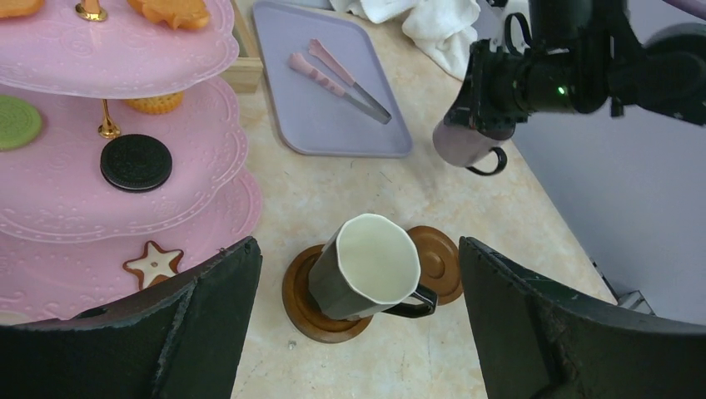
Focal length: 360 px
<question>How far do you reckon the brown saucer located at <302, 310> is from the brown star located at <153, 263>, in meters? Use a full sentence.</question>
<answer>Between the brown saucer located at <302, 310> and the brown star located at <153, 263>, the distance is 0.148 meters.</answer>
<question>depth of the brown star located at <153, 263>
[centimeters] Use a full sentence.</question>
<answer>The camera sees the brown star located at <153, 263> at a depth of 32.4 centimeters.</answer>
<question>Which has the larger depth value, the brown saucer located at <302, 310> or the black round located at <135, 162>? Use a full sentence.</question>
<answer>Seen from the camera, of the brown saucer located at <302, 310> and the black round located at <135, 162> the further one is the brown saucer.</answer>
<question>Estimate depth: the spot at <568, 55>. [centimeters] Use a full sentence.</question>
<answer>The depth of the spot at <568, 55> is 30.8 centimeters.</answer>
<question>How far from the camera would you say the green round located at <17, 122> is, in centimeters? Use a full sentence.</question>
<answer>The green round located at <17, 122> sits 24.1 centimeters from the camera.</answer>
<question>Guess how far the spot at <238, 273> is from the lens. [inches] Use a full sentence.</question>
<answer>The distance between the lens and the spot at <238, 273> is 4.8 inches.</answer>
